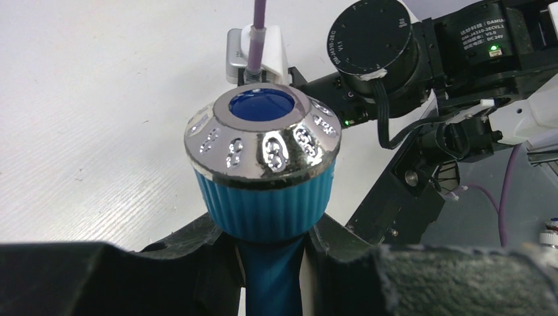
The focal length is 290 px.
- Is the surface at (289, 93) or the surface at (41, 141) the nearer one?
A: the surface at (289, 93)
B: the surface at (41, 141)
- A
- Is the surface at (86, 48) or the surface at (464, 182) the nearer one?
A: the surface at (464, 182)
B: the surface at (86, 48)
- B
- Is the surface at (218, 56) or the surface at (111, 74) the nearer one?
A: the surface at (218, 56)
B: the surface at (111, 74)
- B
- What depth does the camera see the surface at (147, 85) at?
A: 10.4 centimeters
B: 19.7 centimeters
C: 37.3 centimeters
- C
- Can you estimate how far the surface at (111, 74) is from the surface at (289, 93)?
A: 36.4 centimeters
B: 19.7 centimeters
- A
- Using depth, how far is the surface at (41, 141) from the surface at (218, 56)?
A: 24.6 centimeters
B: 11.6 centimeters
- A
